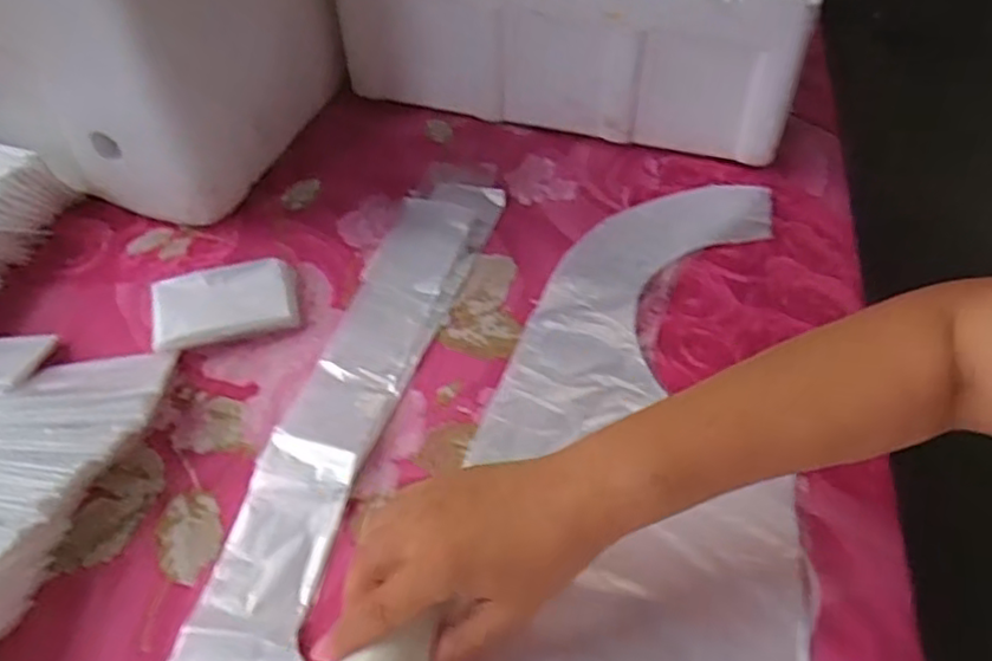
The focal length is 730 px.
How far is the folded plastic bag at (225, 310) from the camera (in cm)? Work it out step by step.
Edges: (151, 320), (297, 290)
Actual size: about 10.4 cm
Apparent size = sqrt((297 - 151)^2 + (320 - 290)^2) = 149 px
Depth = focal length * actual size / apparent size = 730 * 10.4 / 149 = 51.0 cm
